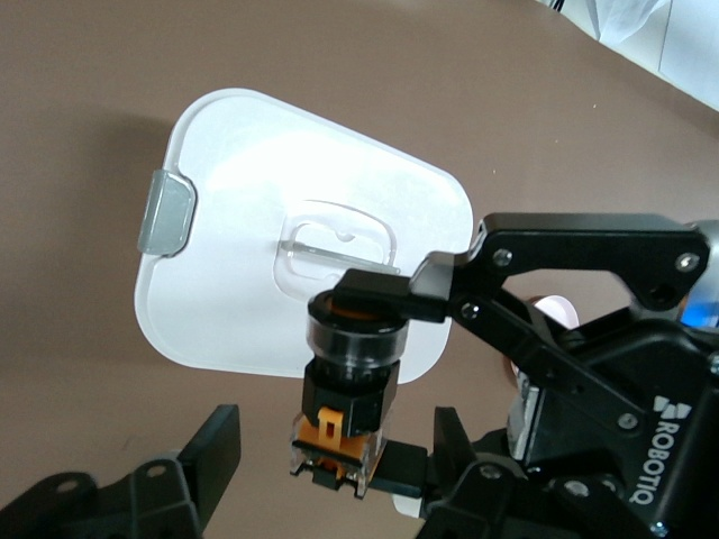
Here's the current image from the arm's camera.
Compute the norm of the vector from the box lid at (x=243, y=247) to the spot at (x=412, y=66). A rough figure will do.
397 mm.
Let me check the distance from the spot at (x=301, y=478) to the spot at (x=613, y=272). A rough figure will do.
541 mm.
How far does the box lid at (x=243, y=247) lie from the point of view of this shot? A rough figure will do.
363 mm.
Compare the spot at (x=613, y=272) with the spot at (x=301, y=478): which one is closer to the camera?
The spot at (x=613, y=272).
